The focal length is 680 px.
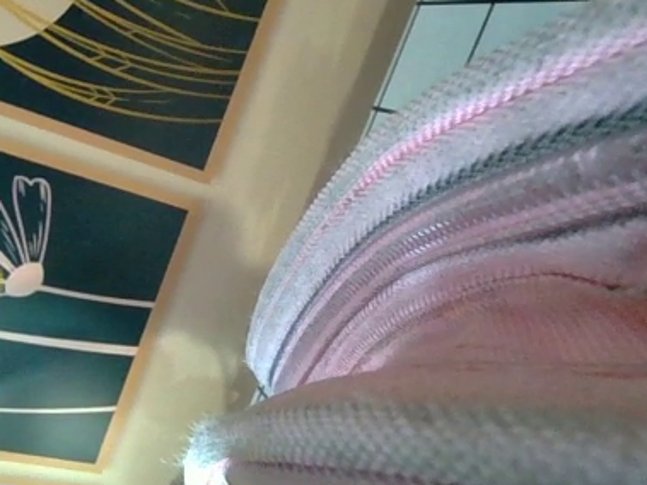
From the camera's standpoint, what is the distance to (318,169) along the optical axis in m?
0.726

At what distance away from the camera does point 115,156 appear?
628 mm

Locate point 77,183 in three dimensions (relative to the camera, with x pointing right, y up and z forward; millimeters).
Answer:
(-233, 56, 619)

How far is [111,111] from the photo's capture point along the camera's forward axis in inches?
24.18

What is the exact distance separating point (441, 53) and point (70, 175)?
13.69 inches

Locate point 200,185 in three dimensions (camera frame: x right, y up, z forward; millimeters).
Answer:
(-125, 58, 675)

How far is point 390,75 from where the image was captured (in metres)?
0.643

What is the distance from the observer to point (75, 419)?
689mm

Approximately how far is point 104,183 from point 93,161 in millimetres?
25

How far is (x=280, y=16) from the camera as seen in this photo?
66.0 centimetres

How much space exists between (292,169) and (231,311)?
0.168 m

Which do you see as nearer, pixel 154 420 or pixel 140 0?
pixel 140 0

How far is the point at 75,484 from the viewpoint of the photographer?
71.2 cm

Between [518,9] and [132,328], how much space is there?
460 mm

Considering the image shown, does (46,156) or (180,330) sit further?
(180,330)

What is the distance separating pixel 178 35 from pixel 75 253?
23.0cm

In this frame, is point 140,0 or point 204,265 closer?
point 140,0

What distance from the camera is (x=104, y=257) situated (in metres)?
0.652

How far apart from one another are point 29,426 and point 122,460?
115mm

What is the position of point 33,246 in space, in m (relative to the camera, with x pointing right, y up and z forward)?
(-0.278, -0.004, 0.617)

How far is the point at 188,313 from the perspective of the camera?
711mm
